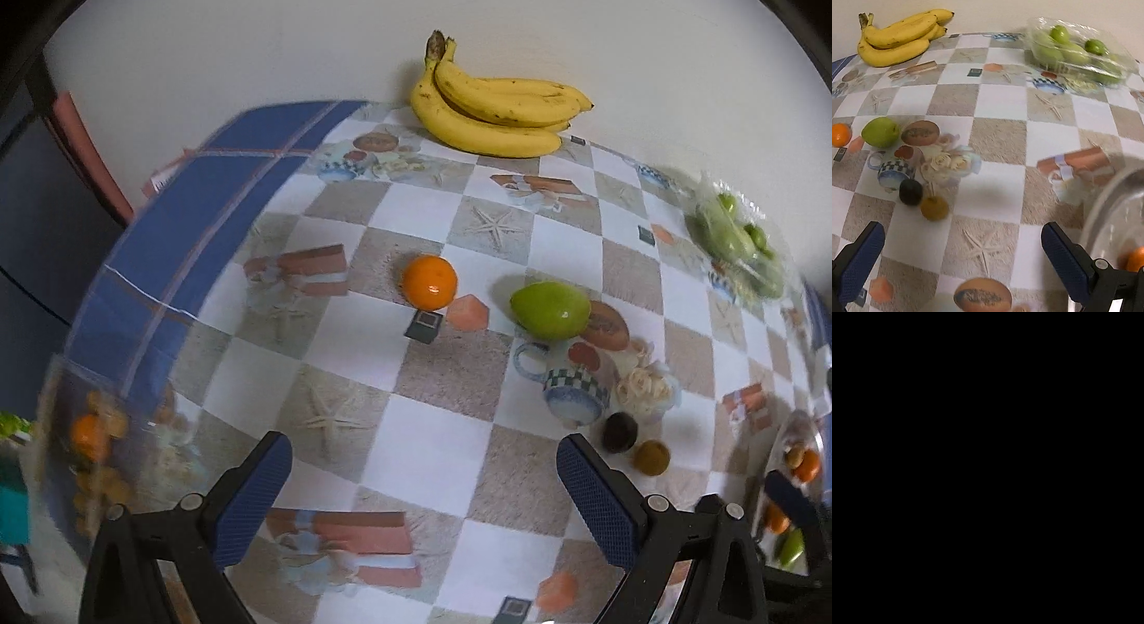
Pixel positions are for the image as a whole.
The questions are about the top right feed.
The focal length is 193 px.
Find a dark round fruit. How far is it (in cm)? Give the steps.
Location: (911, 191)
Edge pixels: (910, 206), (912, 179)
Span in pixels = √((912 − 910)² + (206 − 179)²) = 27 px
Actual span ≈ 2.8 cm
Depth = focal length × actual span / span in pixels = 193 × 2.8 / 27 = 20.0 cm
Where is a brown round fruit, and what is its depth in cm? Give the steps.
Location: (934, 208)
Edge pixels: (920, 208), (949, 208)
Span in pixels = 949 − 920 = 29 px
Actual span ≈ 2.8 cm
Depth = focal length × actual span / span in pixels = 193 × 2.8 / 29 = 18.6 cm
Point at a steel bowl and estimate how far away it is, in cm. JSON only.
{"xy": [1117, 191], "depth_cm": 14.5}
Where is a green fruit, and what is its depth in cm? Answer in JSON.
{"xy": [879, 131], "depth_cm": 22.0}
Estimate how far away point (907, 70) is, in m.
0.321
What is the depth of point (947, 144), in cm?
22.9
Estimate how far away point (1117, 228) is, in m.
0.149
